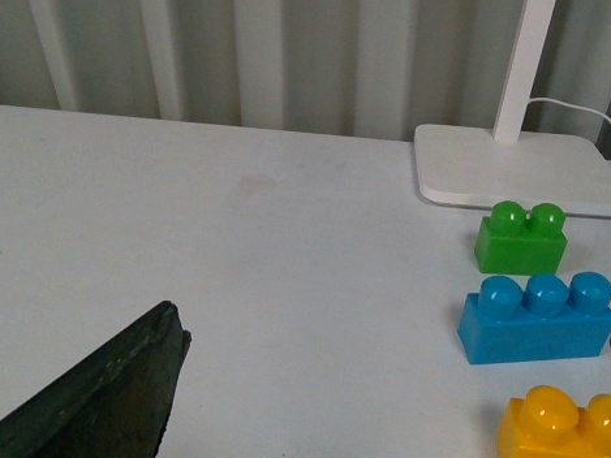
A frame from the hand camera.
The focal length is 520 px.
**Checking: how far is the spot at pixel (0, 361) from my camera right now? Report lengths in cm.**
35.7 cm

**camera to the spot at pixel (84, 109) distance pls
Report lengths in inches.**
29.3 in

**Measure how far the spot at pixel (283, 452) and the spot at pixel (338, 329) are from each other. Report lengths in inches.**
4.1 in

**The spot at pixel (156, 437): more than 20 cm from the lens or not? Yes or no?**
no

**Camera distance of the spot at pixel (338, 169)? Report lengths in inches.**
22.9 in

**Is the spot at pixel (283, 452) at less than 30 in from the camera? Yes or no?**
yes

